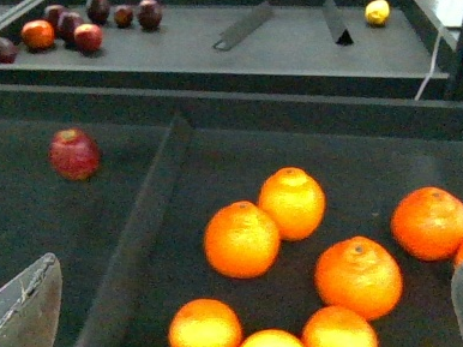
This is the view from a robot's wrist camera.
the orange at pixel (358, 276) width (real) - 9.8 cm
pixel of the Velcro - not in view
